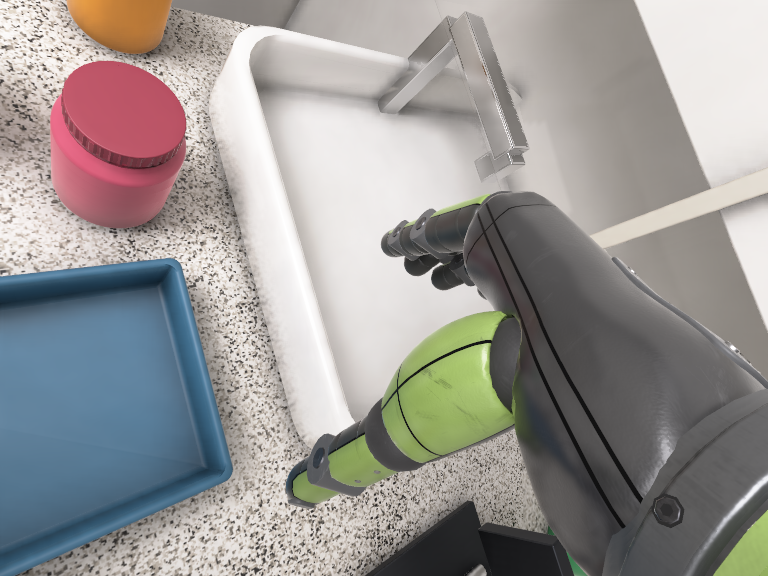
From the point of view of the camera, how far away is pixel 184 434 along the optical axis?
40.2cm

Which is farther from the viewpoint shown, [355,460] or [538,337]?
[355,460]

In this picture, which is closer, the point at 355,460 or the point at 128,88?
the point at 355,460

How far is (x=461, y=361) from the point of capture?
0.099 m

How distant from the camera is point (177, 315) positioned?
401 millimetres

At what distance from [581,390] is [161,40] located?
1.969 ft

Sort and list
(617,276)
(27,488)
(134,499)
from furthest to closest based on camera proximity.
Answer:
(134,499), (27,488), (617,276)

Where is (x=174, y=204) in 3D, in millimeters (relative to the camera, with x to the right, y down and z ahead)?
(-222, -89, 461)

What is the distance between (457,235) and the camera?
156mm

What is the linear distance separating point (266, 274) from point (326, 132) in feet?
0.788

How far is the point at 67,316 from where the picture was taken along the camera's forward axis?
0.374 metres

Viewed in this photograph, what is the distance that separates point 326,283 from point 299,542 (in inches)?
10.93

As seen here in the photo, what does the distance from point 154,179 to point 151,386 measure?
185mm

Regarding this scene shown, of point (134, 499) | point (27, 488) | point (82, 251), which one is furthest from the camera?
point (82, 251)

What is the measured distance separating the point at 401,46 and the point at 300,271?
0.765 meters

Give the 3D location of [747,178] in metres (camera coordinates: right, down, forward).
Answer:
(0.230, -0.069, 0.275)

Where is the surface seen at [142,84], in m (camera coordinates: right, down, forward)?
(-0.190, -0.160, 0.341)

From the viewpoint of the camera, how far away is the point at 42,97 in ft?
1.361

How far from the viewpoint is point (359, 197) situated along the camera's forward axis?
0.592 meters

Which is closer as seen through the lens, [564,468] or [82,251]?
[564,468]

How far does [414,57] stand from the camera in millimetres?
593

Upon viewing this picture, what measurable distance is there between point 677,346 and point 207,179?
1.650ft

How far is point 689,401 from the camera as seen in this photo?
0.220 feet
